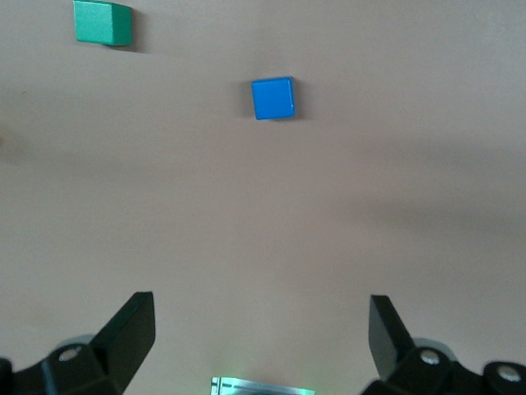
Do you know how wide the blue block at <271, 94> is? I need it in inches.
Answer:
1.9
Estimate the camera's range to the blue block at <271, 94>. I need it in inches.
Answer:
18.2
